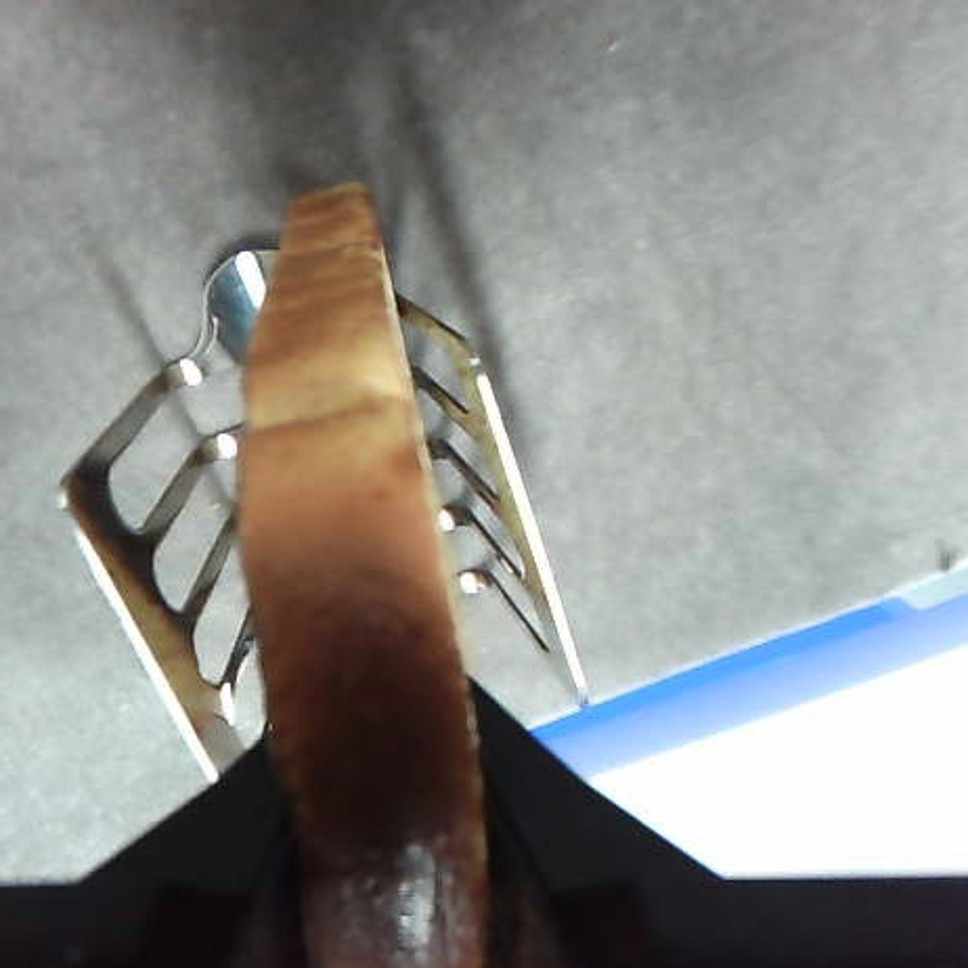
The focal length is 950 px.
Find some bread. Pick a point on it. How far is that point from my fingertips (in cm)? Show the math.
Where the fingertips would meet: at (396, 696), depth: about 13.3 cm
Bread: at (374, 749), depth: about 8.0 cm
Forward = object depth - fingertip depth = 8.0 - 13.3 = -5.3 cm
Right of the fingertips: about -0.2 cm
Down from the fingertips: about -0.6 cm
Straight-line distance = sqrt(forward^2 + right^2 + down^2) = sqrt((-5.3)^2 + (-0.2)^2 + (-0.6)^2) = 5.3 cm
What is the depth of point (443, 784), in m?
0.081
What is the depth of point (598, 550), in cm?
24.3
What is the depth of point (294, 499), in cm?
8.0
